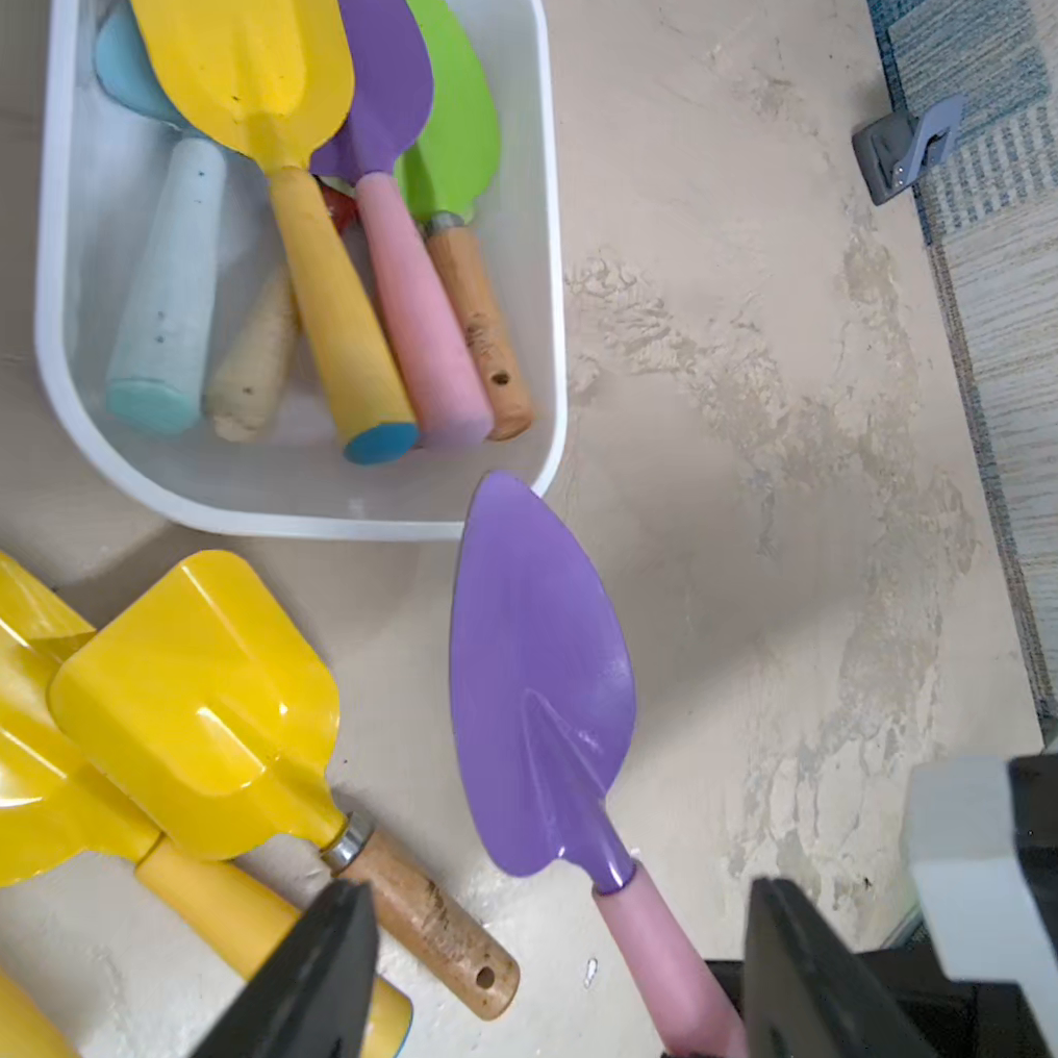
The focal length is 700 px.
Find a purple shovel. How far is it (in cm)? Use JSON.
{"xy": [546, 707], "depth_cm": 18.2}
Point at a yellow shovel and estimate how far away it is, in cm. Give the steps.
Pixel: (198, 699)
Endpoints: (125, 611), (462, 1001)
Apparent size = sqrt((462 - 125)^2 + (1001 - 611)^2) = 515 px
Real size: about 17.1 cm
Depth = focal length * real size / apparent size = 700 * 17.1 / 515 = 23.2 cm
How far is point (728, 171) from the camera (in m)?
0.468
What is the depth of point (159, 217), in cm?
23.7
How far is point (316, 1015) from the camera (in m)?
0.071
